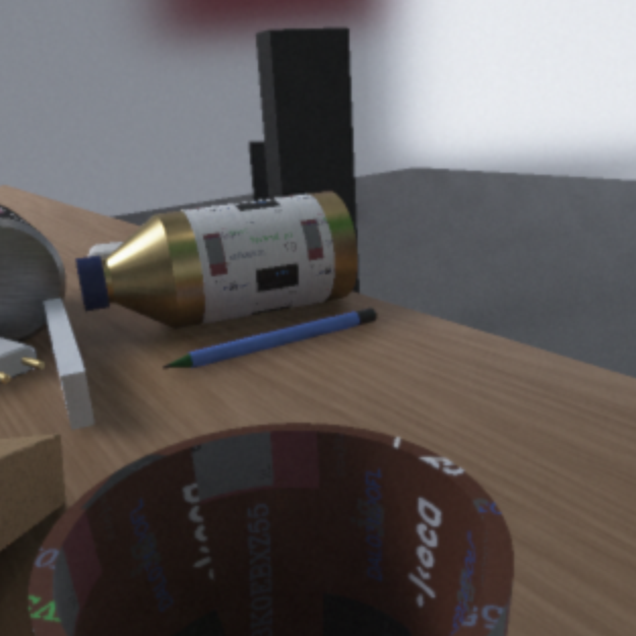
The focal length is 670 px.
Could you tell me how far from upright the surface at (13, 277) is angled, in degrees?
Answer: 0
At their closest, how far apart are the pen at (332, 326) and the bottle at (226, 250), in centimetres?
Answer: 2.6
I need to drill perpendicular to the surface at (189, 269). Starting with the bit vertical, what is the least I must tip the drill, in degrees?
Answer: 78
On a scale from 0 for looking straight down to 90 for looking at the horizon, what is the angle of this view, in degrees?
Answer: 72
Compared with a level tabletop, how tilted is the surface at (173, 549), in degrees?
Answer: 82
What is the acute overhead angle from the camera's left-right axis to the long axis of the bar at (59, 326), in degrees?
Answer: 65
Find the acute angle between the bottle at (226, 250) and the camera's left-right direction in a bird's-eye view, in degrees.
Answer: 23
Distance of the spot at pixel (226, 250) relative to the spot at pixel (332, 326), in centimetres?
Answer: 7.1
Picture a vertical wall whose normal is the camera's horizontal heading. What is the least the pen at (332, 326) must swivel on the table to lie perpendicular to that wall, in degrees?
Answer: 60
